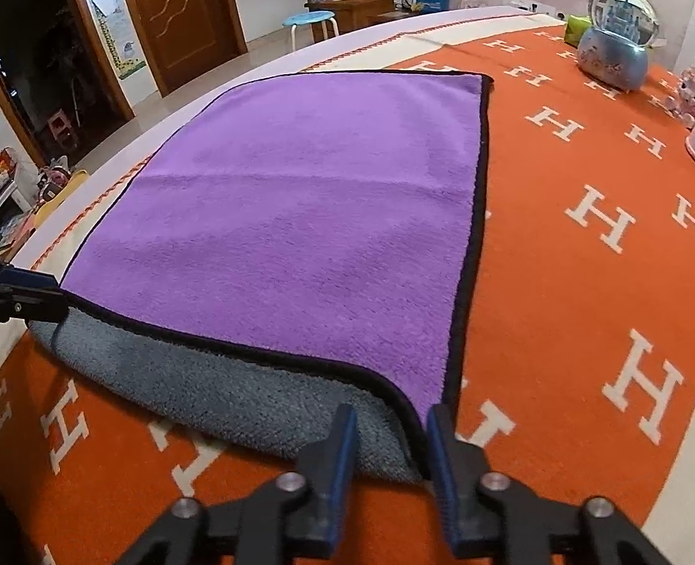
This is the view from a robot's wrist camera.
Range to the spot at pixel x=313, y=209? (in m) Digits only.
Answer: 0.206
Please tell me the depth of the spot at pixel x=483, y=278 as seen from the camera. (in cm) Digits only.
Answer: 16.9
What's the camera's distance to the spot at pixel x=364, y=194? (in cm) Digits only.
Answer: 20.7
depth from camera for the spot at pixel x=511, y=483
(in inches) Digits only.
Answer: 2.6
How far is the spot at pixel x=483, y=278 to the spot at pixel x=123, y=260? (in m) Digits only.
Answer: 0.230
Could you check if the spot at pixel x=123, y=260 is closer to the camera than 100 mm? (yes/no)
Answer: No
